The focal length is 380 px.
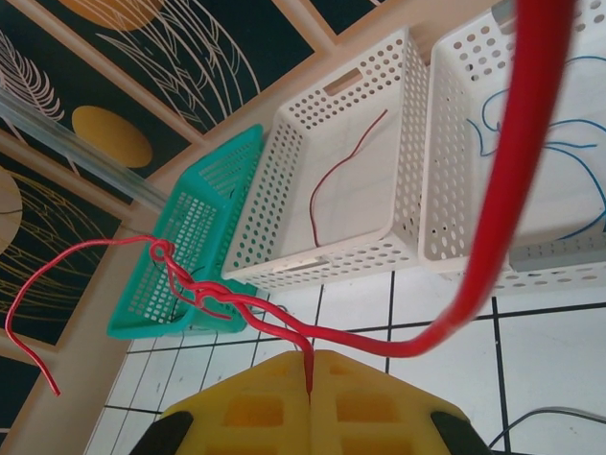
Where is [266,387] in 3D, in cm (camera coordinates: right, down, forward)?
(-0.7, 3.0, 7.1)

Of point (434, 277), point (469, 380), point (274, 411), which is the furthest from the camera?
point (434, 277)

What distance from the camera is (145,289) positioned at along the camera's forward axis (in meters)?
0.651

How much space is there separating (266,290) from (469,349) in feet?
0.913

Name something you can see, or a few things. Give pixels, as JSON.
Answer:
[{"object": "red cable", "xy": [494, 218]}]

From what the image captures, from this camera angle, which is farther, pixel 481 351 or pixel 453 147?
pixel 453 147

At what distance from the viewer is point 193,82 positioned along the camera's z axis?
0.676 metres

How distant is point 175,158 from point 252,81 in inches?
11.95

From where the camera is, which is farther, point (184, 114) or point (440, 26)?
point (184, 114)

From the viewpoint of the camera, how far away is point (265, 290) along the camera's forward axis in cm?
51.5

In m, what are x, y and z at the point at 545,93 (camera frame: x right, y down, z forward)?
(0.023, -0.013, 0.036)

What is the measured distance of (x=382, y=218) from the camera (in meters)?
0.456

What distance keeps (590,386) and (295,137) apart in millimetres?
530

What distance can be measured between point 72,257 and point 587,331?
88.3 cm

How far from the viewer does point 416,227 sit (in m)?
0.373

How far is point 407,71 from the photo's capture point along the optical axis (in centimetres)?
45.1

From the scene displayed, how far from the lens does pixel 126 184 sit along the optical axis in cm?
92.2

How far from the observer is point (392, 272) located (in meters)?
0.405
